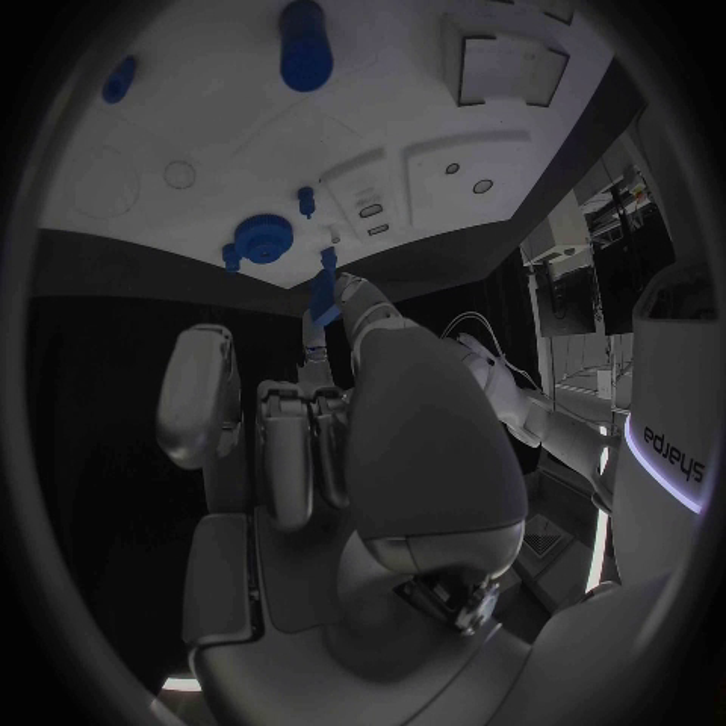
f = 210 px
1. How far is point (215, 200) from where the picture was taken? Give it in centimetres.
11.9 cm
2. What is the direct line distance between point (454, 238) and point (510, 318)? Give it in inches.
51.0 in
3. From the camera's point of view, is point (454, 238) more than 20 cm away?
Yes
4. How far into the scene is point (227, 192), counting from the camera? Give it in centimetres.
11.8 cm
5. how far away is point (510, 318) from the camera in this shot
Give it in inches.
47.1 in
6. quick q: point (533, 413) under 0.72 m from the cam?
Yes
